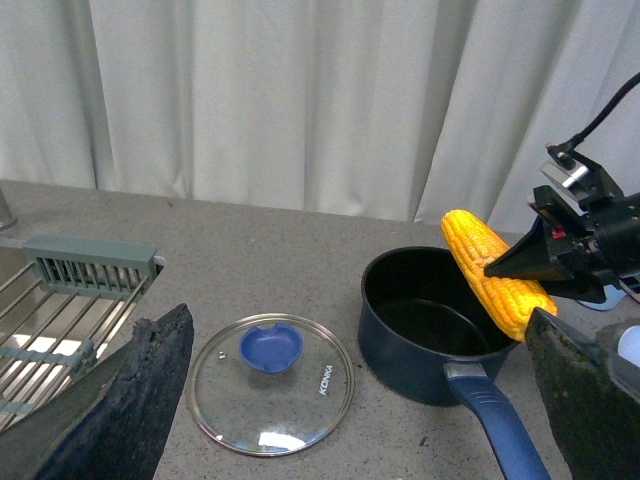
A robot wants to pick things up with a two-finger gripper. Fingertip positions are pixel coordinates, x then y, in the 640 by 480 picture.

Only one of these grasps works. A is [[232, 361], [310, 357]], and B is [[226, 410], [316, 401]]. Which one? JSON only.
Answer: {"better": "A", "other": "misses"}

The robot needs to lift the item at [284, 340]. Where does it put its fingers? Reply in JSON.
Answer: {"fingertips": [[230, 367], [311, 363]]}

